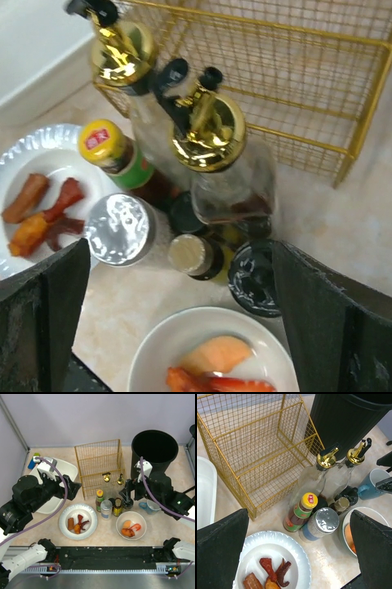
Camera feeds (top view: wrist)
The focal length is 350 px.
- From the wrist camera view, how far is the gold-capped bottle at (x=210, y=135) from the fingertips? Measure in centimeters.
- roughly 4.8 centimeters
